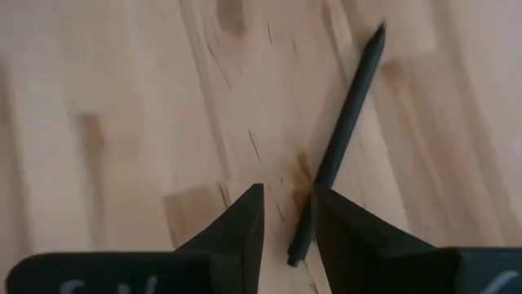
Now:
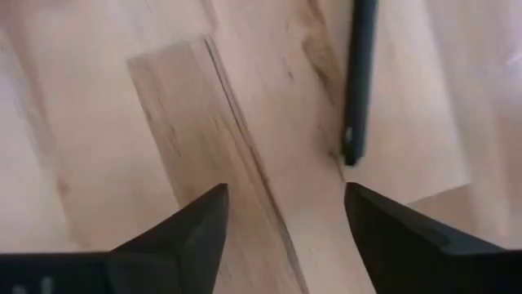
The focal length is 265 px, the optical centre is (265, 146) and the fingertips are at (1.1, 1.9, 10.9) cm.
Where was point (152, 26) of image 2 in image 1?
[184, 171]
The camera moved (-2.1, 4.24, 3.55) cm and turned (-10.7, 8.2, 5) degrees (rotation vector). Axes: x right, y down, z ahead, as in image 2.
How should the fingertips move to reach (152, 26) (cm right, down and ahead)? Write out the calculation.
In image 1: (184, 171)
Lens distortion: small
Without the rotation = (184, 171) rotated by (10.7, -8.2, -5) degrees = (141, 130)
Shift in y = 130 - 26 = 104 px
Pixels from centre = 130 - 146 = -16 px
Depth = (focal length * move down - pixels from centre * move ahead) / shift = (265 * 4.24 - (-16) * 3.55) / 104 = (1123.6 - (-56.8)) / 104 = 1180.4 / 104 = 11.4 cm
Right of the camera = (x - centre x) * depth / focal length = (152 - 265) * 11.4 / 265 = -4.9 cm
Down from the camera = (y - centre y) * depth / focal length = (26 - 146) * 11.4 / 265 = -5.2 cm
Offset = (right, down, depth) - fingertips = (-4.9, -5.2, 11.4) - (1.1, 1.9, 10.9) = (-6.0, -7.1, 0.5) cm
Would the fingertips close on that exact spot? no
